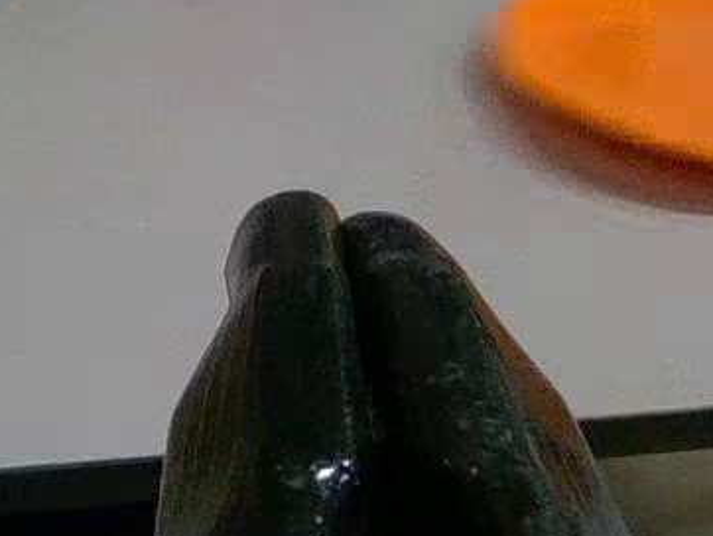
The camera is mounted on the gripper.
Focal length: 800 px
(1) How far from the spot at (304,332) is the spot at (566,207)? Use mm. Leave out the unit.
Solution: 228
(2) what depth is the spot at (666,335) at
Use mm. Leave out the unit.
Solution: 231
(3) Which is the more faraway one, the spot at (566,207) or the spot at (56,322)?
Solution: spot at (566,207)
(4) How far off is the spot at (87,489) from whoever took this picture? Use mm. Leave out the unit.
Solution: 193
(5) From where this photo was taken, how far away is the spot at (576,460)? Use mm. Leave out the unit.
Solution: 65
